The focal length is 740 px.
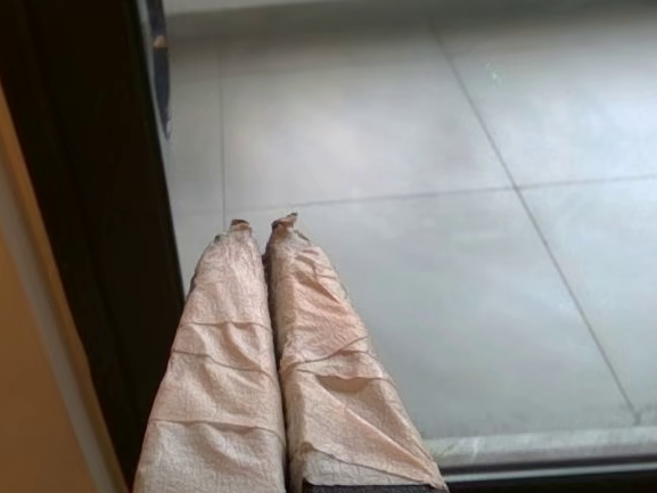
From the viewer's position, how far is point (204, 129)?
5.956 feet

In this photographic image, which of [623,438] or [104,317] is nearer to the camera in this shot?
[104,317]

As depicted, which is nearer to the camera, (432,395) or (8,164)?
(8,164)

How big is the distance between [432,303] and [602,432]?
0.349 m

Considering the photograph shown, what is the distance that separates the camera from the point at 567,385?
1239 mm

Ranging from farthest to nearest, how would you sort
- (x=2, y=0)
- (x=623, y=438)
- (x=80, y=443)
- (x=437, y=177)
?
(x=437, y=177)
(x=623, y=438)
(x=80, y=443)
(x=2, y=0)

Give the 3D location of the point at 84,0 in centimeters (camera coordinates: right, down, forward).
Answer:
(-16.4, -16.6, 48.6)

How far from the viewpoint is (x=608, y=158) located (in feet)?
5.557

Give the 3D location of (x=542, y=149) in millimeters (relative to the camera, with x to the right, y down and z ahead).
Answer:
(451, -207, 1724)

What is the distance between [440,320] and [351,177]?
44.7 cm

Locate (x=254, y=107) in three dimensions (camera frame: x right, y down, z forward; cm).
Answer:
(-19.3, -34.7, 187.6)

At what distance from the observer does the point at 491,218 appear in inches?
61.06

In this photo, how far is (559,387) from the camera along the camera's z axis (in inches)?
48.79

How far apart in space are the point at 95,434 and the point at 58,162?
0.307m

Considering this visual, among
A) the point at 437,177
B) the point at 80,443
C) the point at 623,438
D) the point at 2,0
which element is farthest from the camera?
the point at 437,177

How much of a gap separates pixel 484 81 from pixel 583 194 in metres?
0.456

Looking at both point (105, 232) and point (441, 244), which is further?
point (441, 244)

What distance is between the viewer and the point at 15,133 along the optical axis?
0.526 m

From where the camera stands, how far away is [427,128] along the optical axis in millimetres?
1791

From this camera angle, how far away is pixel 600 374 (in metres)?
1.259

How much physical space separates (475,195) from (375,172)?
0.217m

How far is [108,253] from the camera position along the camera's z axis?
0.629 metres

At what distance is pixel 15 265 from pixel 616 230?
1.276 m
